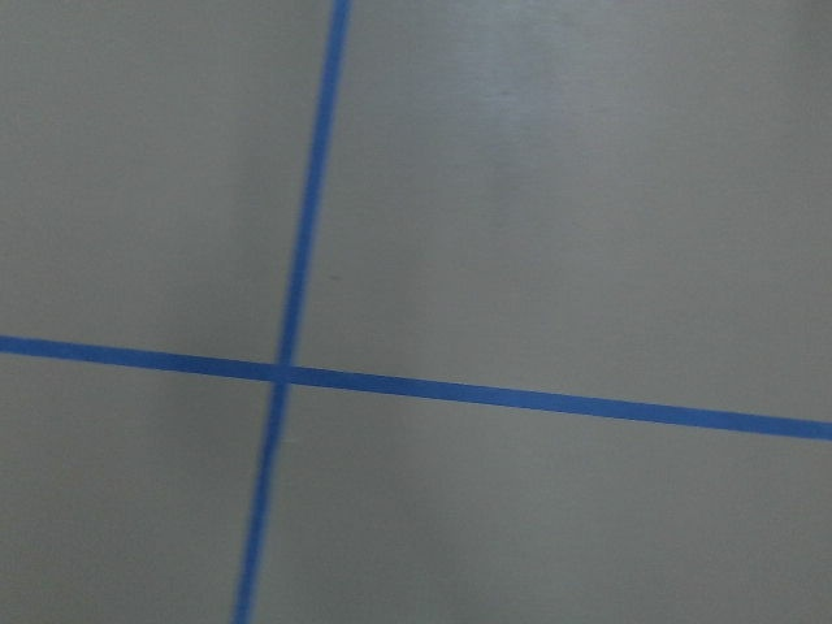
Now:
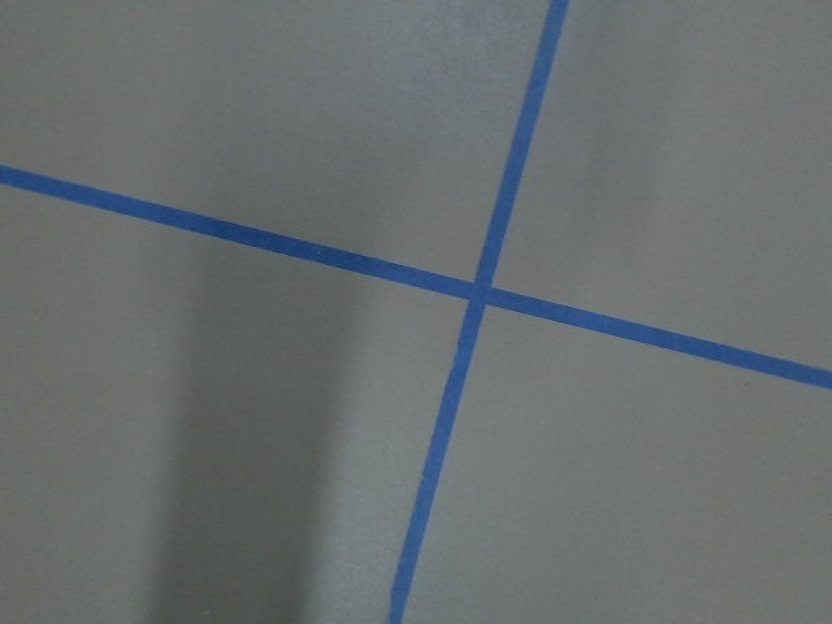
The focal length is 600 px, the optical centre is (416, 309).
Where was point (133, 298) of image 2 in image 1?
[648, 502]
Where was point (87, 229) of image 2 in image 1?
[600, 441]
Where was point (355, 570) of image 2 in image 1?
out of view
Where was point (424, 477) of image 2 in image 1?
out of view
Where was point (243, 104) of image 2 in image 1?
[739, 306]
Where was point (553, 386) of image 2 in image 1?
out of view
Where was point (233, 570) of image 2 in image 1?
out of view
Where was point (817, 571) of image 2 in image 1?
out of view
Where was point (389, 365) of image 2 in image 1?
out of view
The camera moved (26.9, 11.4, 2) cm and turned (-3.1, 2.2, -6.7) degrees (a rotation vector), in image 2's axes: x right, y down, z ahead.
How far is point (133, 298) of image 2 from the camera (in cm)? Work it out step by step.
In image 1: (648, 502)
Lens distortion: small
With the camera's turn undone = (648, 502) rotated by (3.1, -2.2, 6.7) degrees = (597, 488)
Parallax in x = 597 - 133 = 464 px
Pixels from centre = 597 - 416 = 181 px
Depth = (focal length * move right - pixels from centre * move ahead) / parallax = (600 * 26.9 - 181 * 2) / 464 = (16140 - 362) / 464 = 15778 / 464 = 34.0 cm
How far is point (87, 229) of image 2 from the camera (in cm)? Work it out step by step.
In image 1: (600, 441)
Lens distortion: small
With the camera's turn undone = (600, 441) rotated by (3.1, -2.2, 6.7) degrees = (559, 425)
Parallax in x = 559 - 87 = 472 px
Pixels from centre = 559 - 416 = 143 px
Depth = (focal length * move right - pixels from centre * move ahead) / parallax = (600 * 26.9 - 143 * 2) / 472 = (16140 - 286) / 472 = 15854 / 472 = 33.6 cm
